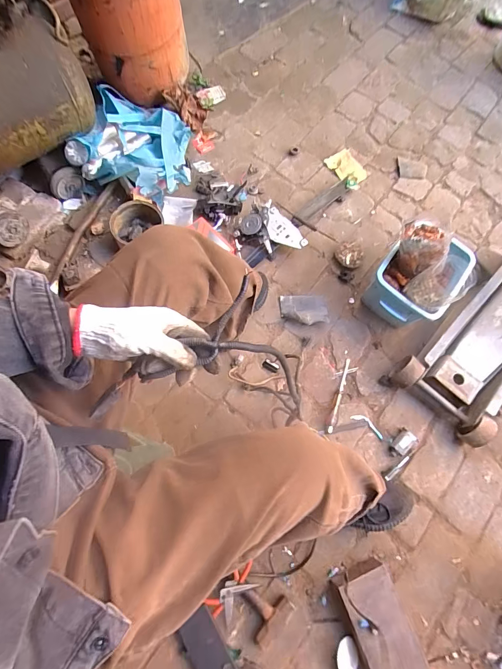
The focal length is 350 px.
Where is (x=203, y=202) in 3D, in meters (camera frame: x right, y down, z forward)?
(-0.152, -0.419, 1.061)

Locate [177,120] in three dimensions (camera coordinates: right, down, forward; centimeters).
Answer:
(-24.3, -70.2, 108.1)

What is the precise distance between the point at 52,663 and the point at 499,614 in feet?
3.084

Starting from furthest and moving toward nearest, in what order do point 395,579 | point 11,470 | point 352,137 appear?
point 352,137 → point 395,579 → point 11,470

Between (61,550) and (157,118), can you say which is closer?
(61,550)

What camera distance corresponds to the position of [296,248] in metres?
1.069

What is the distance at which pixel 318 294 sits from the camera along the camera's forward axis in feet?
3.434

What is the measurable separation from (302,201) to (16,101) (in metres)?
0.823

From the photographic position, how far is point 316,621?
0.813 m

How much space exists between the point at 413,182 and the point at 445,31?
3.007ft

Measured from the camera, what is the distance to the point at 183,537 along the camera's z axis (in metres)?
0.411

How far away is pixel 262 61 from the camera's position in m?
1.341

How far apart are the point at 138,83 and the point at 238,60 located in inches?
20.38

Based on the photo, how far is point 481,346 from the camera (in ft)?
3.130

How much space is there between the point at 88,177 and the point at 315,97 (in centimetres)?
89.8

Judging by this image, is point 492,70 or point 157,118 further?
point 492,70

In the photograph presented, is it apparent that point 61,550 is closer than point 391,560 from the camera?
Yes

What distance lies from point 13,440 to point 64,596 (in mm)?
253

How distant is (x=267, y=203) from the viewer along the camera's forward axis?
1.081 meters

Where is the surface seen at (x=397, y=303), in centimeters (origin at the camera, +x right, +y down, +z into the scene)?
(38.6, -8.8, 93.7)

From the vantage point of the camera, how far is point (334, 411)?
0.942 metres

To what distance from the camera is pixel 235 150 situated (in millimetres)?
1176

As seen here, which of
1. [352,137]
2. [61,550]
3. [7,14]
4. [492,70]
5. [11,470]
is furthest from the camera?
[492,70]
